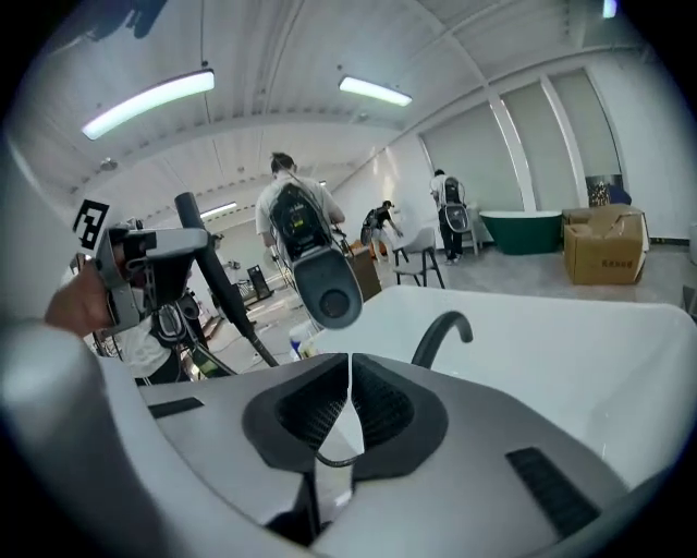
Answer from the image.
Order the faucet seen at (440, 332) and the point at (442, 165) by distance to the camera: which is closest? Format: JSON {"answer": "faucet seen at (440, 332)"}
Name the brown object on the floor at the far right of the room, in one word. Box
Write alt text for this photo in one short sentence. Fisheye view past a gray gripper of a white bathtub in a bright room where people wearing backpacks are at work.
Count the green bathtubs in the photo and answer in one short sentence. There is one green bathtub.
